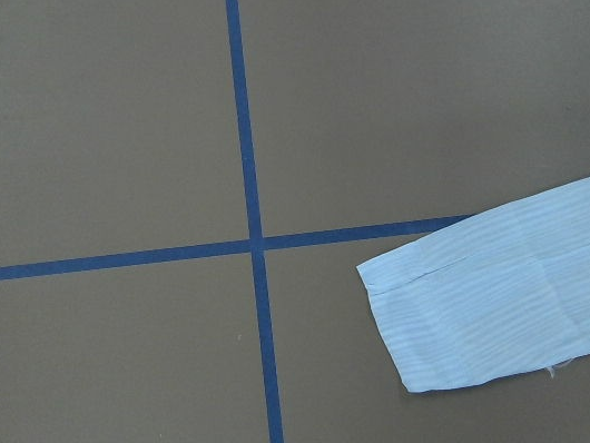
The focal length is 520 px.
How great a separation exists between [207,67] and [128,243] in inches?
6.00

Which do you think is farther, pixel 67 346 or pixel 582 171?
pixel 582 171

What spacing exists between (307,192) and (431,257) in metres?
0.10

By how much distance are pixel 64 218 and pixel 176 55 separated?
0.16 metres

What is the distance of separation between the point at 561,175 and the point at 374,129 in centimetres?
14.8

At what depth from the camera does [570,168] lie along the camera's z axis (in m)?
0.41

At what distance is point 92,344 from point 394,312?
225 millimetres

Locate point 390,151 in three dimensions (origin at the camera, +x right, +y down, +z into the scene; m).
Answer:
(0.074, -0.054, 0.405)

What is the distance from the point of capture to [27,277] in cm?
38.6

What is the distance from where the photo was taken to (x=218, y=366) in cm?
38.1

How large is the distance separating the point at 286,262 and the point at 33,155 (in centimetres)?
21.5

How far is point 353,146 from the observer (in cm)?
40.5

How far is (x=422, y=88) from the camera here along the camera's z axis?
0.41 meters

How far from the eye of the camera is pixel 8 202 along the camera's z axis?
0.39 metres

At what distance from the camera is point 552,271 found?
0.39m

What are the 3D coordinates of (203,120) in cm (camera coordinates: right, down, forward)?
(-7.2, -7.9, 40.5)

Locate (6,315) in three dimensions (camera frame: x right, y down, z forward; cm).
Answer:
(-21.7, 7.1, 38.2)

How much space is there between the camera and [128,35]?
41.3 cm

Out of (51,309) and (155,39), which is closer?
(51,309)

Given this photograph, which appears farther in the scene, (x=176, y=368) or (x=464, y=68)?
(x=464, y=68)

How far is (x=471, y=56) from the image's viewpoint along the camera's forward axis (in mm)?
417
